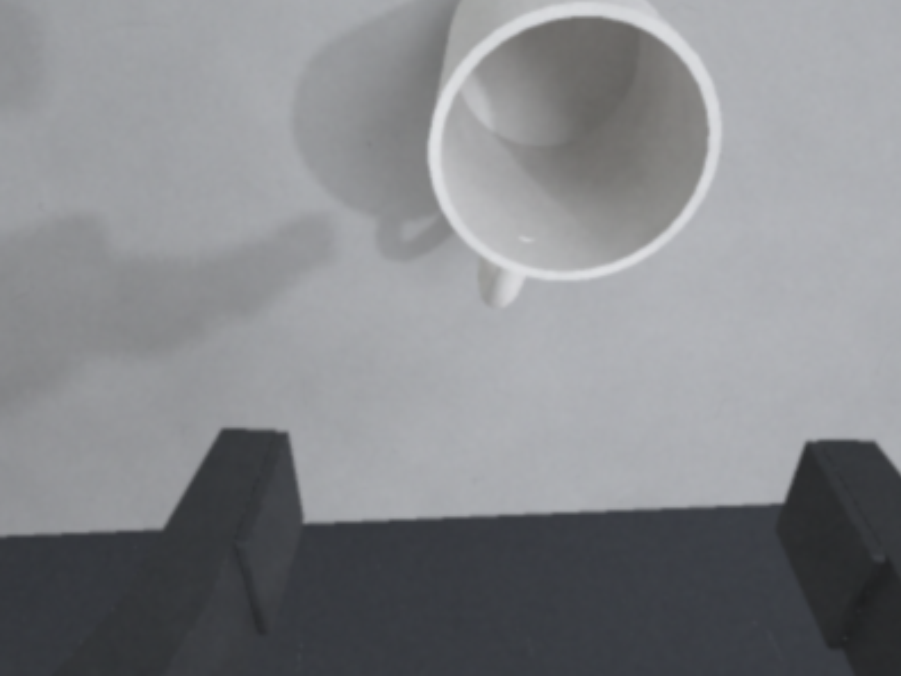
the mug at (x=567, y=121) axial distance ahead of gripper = 20.6 cm.
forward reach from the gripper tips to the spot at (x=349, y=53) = 20.8 cm.
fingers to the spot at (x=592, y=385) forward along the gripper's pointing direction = 21.7 cm.
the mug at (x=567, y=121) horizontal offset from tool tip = Right 2.5 cm.
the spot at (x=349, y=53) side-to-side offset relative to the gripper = Left 6.4 cm.
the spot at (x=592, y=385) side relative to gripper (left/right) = Right.
